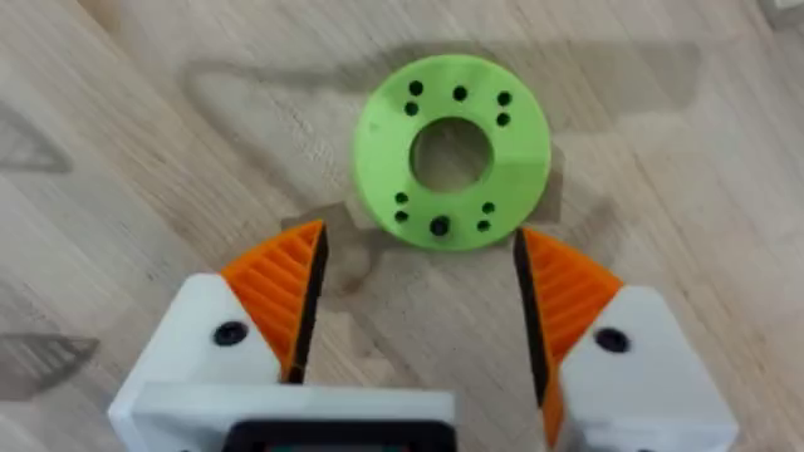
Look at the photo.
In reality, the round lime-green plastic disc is 9 cm wide.
